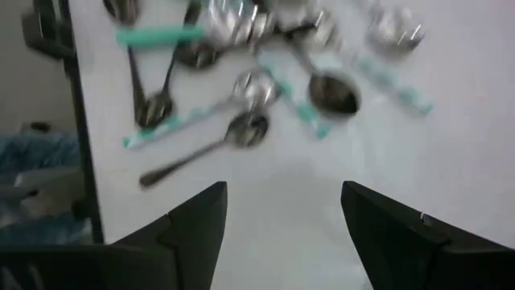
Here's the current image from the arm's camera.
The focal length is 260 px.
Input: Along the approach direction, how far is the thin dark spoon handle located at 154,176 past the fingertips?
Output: About 18.2 centimeters along the axis.
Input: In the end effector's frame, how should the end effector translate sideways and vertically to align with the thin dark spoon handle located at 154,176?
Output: Go 13.5 centimeters to the left and 8.6 centimeters down.
